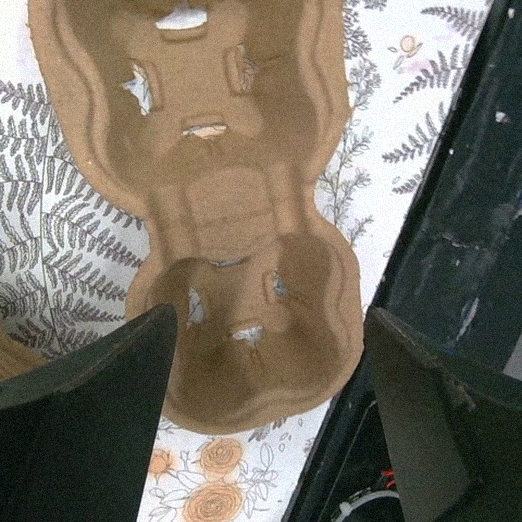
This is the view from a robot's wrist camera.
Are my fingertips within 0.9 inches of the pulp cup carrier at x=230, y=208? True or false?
False.

